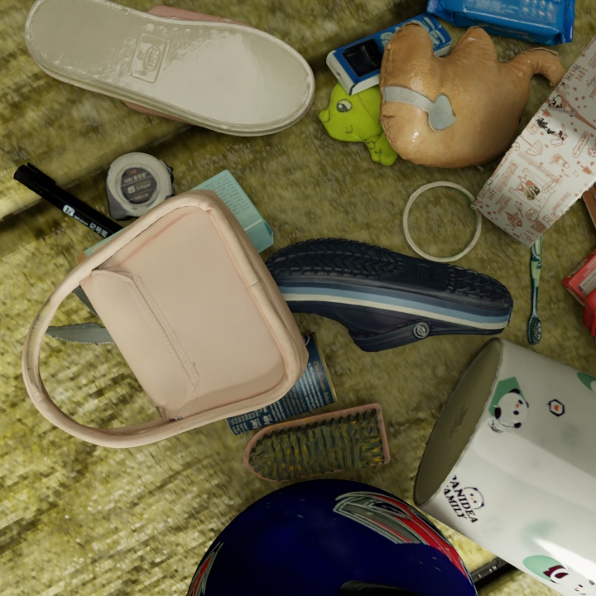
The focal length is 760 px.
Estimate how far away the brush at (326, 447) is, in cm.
77.2
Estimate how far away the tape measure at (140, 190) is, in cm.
75.3
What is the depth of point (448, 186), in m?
0.800
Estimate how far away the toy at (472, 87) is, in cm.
77.1
